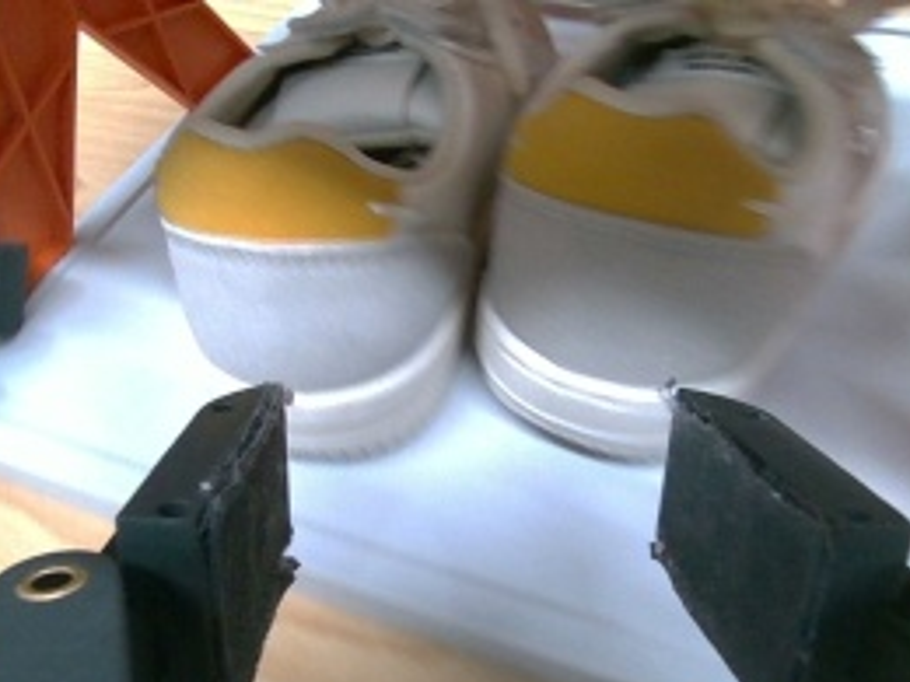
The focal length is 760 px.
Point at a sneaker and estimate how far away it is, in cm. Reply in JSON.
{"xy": [330, 159], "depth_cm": 13.9}
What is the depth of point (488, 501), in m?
0.158
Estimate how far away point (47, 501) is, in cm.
17.6
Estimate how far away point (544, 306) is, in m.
0.153
